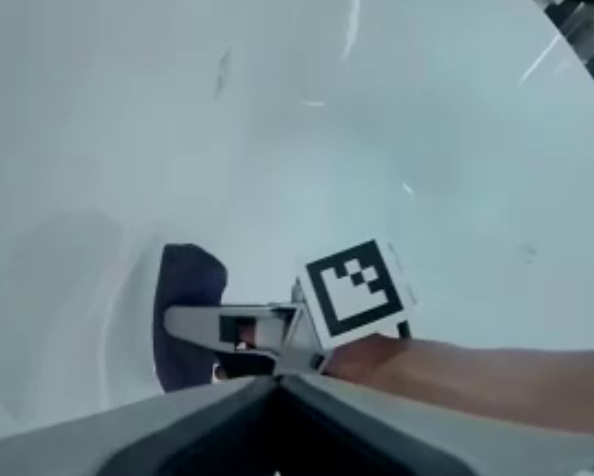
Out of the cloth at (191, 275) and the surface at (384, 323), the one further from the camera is the cloth at (191, 275).
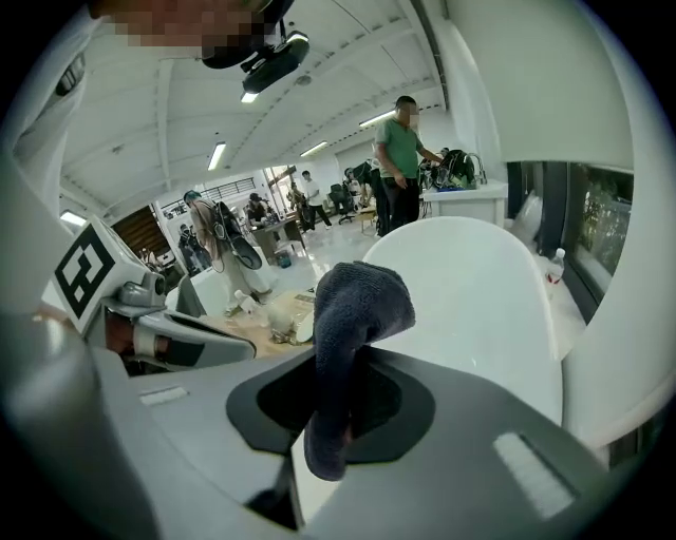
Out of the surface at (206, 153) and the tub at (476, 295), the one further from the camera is the surface at (206, 153).
